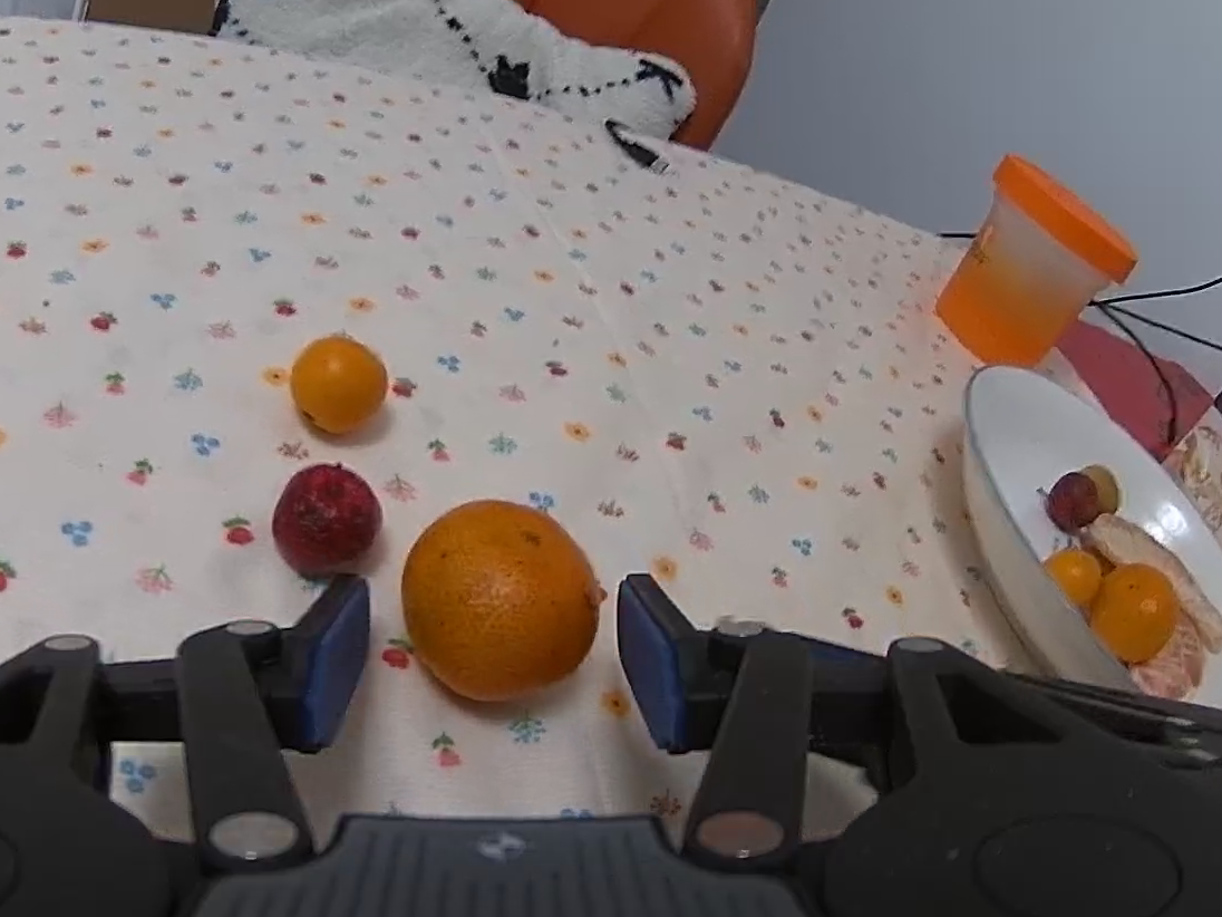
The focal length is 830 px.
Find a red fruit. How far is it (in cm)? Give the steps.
Pixel: (329, 514)
Endpoints: (284, 558), (362, 480)
Apparent size = √((362 - 284)² + (558 - 480)²) = 110 px
Physical size ≈ 2.5 cm
Depth = focal length · physical size / apparent size = 830 · 2.5 / 110 = 18.9 cm
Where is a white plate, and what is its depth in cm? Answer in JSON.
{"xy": [1029, 428], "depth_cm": 33.1}
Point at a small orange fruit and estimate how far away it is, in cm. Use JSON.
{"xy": [1134, 615], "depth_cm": 23.5}
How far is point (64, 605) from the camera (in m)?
0.154
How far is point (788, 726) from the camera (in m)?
0.080
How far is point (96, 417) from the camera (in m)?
0.193
